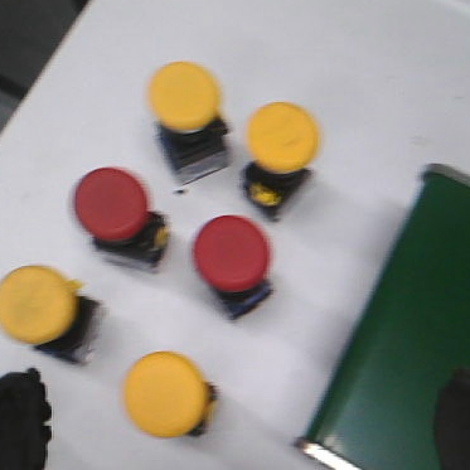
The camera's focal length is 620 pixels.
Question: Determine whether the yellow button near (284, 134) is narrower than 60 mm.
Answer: Yes

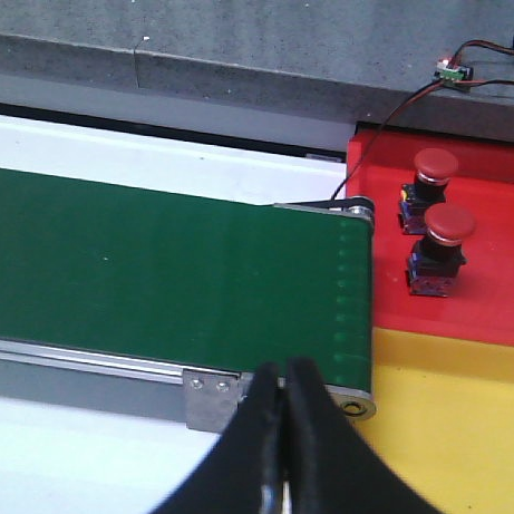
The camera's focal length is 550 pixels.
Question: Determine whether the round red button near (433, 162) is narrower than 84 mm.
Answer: Yes

